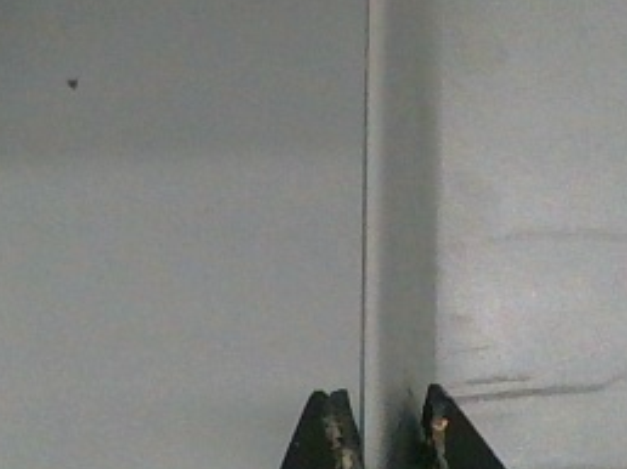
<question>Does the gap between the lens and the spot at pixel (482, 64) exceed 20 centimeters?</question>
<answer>No.</answer>
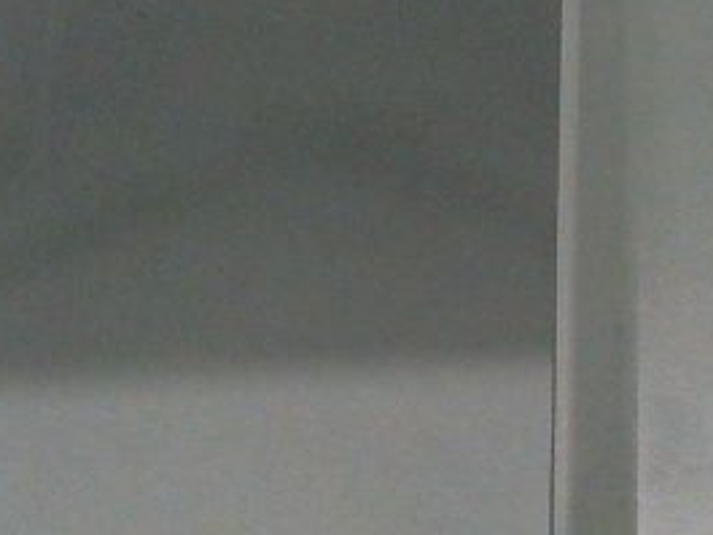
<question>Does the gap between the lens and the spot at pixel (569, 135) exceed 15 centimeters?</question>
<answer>No.</answer>
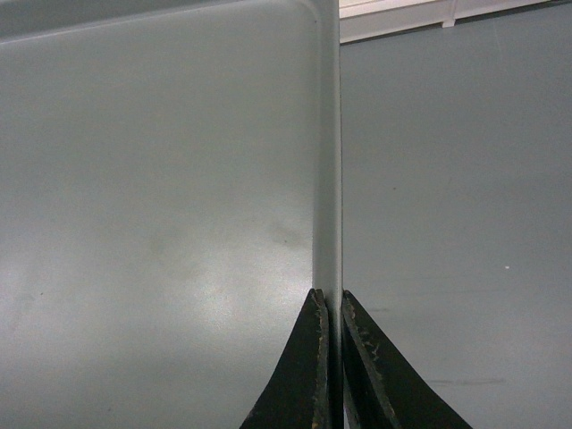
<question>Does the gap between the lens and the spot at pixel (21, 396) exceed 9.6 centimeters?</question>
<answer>Yes.</answer>
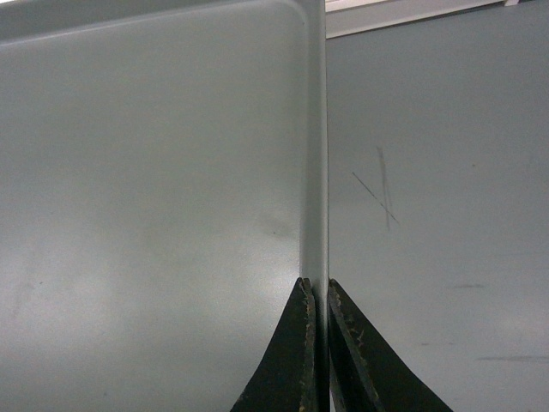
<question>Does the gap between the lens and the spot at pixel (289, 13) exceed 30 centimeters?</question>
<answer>No.</answer>
